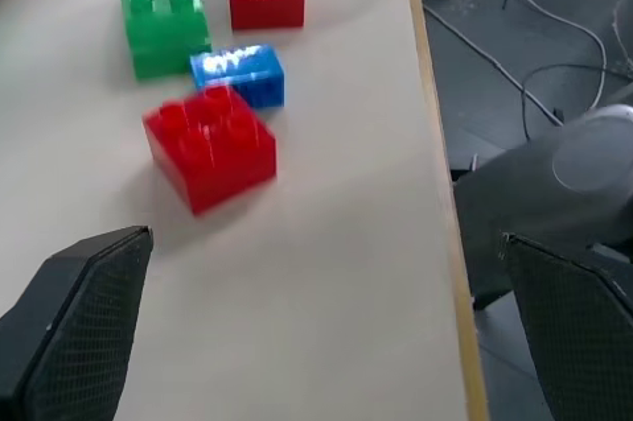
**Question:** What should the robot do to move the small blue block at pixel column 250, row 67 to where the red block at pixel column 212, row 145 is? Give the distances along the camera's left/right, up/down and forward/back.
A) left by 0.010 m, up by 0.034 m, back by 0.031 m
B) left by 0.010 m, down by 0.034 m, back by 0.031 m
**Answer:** B) left by 0.010 m, down by 0.034 m, back by 0.031 m

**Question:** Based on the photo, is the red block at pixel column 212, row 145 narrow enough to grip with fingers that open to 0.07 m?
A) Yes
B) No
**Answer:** A) Yes

